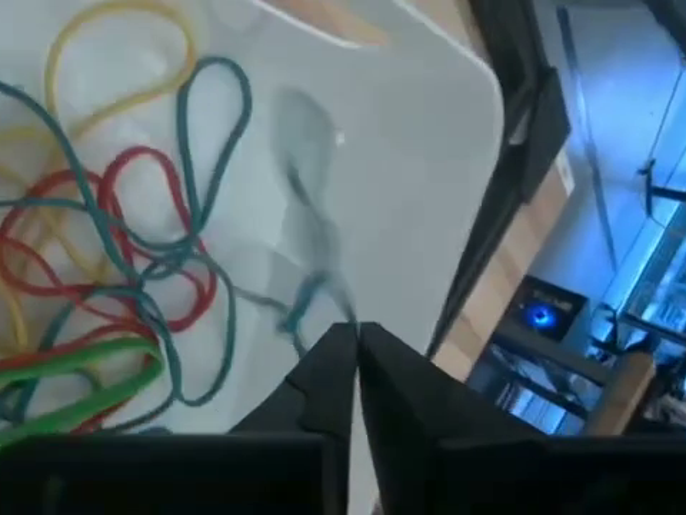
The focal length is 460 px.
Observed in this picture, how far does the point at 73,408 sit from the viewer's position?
148mm

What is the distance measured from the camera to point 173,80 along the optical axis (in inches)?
5.66

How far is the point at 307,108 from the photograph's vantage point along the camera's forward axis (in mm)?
183

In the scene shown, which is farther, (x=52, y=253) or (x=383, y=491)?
(x=52, y=253)

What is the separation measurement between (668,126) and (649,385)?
270.9cm

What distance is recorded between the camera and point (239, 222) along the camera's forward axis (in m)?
0.179

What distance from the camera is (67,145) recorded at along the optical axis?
12.7 cm

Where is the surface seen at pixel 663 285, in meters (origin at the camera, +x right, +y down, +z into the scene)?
(2.299, 0.201, 3.495)

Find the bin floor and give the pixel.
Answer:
(396, 129)

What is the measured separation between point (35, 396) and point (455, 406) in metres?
0.141

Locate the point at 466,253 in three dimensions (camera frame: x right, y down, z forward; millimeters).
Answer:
(78, -2, 304)

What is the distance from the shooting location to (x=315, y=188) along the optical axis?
0.653 feet

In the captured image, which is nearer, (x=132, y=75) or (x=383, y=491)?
(x=383, y=491)

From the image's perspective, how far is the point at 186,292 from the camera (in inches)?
6.75

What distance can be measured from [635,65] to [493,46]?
3001 mm

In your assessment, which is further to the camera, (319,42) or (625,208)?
(625,208)

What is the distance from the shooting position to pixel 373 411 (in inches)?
3.60

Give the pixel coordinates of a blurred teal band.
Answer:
(302, 305)

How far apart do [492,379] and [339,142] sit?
241.2 cm
